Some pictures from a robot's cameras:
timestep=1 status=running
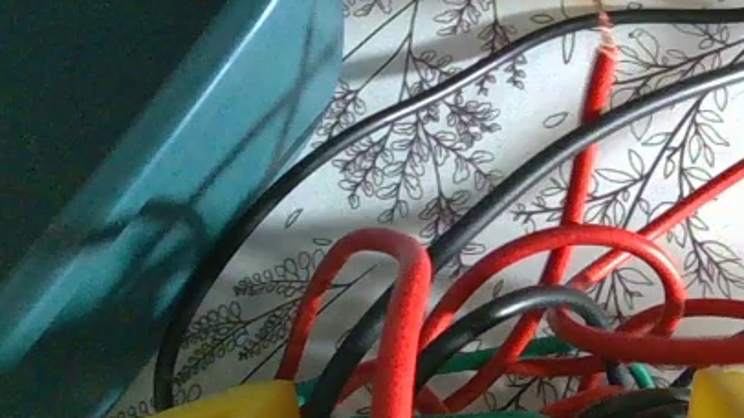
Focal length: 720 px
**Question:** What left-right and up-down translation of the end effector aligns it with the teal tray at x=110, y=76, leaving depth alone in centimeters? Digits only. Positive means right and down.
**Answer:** (-8.3, -1.9)

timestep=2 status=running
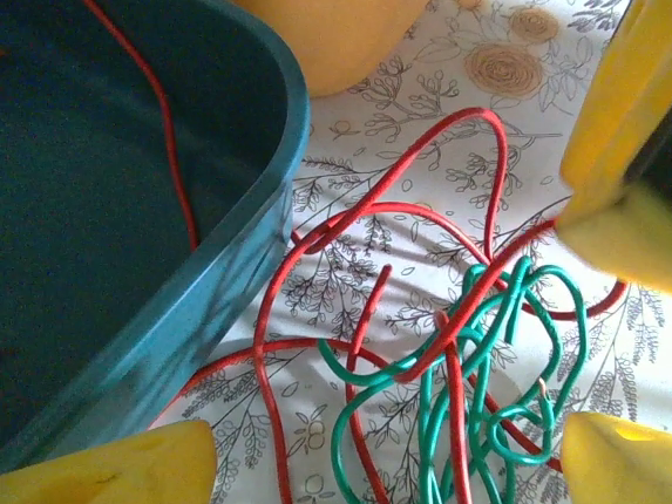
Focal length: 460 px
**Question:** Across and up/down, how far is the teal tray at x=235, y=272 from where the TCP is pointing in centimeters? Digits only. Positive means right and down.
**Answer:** (-4.0, -1.9)

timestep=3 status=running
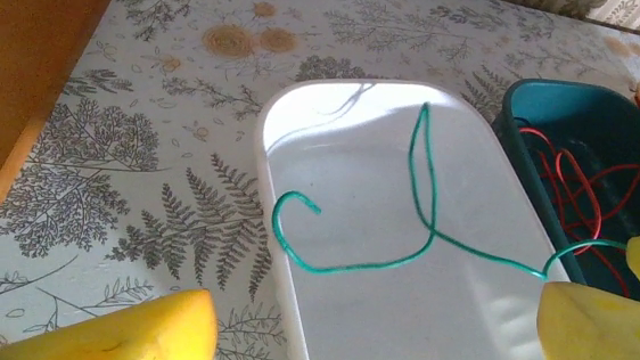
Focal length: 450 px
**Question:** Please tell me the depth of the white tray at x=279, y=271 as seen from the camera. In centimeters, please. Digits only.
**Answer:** 20.9

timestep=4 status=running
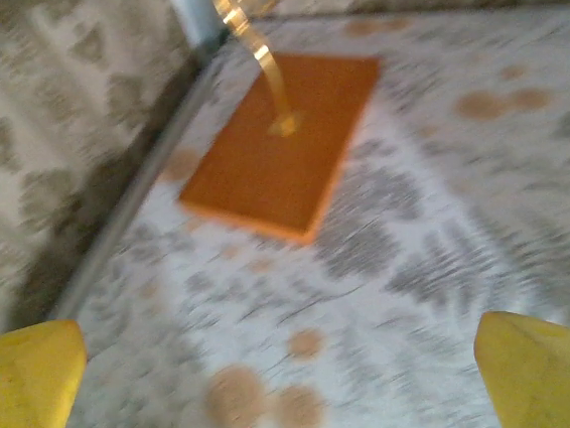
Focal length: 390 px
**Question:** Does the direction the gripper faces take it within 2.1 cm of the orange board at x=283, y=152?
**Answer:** no

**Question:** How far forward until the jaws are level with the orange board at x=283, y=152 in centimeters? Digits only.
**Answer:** 24.7

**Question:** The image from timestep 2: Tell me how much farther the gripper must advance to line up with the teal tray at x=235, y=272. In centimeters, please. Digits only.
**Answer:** 3.9

